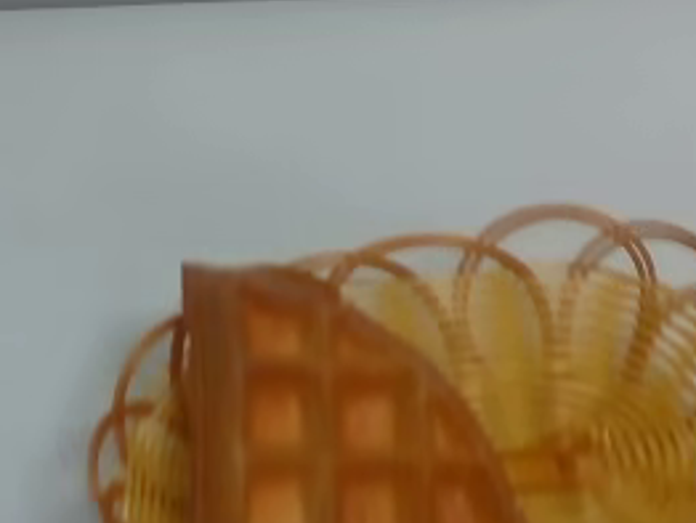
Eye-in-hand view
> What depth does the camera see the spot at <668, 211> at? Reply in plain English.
Close to 514 millimetres.
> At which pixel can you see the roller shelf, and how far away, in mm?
This photo doesn't show any roller shelf.
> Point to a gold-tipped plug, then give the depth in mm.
This image doesn't seem to have a gold-tipped plug in it.
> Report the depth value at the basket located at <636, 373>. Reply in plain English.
Roughly 445 millimetres.
